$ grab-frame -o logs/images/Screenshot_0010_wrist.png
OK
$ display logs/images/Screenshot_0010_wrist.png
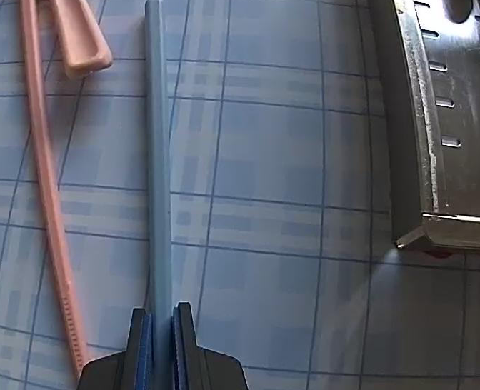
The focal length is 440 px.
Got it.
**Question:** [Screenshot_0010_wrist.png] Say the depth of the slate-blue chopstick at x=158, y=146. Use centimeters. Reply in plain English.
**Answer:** From where the picture was taken, the slate-blue chopstick at x=158, y=146 is about 14.1 cm away.

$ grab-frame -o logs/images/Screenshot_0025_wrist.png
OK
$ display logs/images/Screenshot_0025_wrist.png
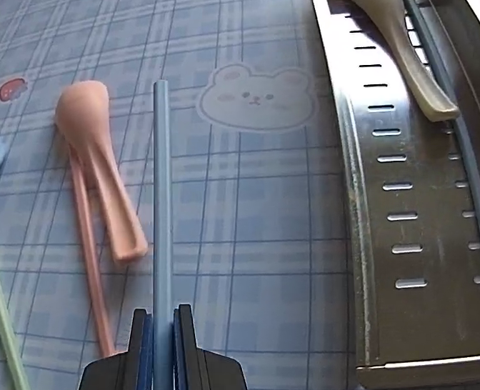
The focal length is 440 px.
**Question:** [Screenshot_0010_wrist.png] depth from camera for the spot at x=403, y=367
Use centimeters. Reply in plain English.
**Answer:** The z-distance from the camera to the spot at x=403, y=367 is 12.2 cm.

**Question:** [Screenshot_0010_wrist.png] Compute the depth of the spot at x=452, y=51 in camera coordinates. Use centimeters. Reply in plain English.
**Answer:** The distance from the camera to the spot at x=452, y=51 is 15.8 cm.

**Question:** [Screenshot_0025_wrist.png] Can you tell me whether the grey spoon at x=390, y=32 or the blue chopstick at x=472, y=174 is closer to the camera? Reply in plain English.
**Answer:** In the comparison between the grey spoon at x=390, y=32 and the blue chopstick at x=472, y=174, the closer to the camera is the blue chopstick.

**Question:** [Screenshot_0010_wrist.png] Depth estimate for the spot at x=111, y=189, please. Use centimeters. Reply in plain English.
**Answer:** The range from the camera to the spot at x=111, y=189 is 13.7 cm.

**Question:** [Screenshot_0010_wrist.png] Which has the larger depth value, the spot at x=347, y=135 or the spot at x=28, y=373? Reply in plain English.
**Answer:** Of the pair the spot at x=347, y=135 and the spot at x=28, y=373, the one farther out is the spot at x=347, y=135.

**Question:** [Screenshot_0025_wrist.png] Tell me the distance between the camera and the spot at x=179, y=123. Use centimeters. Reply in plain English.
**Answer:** The distance from the camera to the spot at x=179, y=123 is 24.5 cm.

